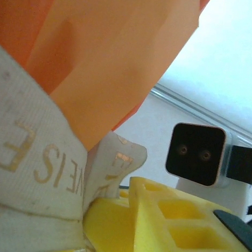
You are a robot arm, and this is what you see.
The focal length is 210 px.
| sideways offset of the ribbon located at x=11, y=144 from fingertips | 2.2 cm left |
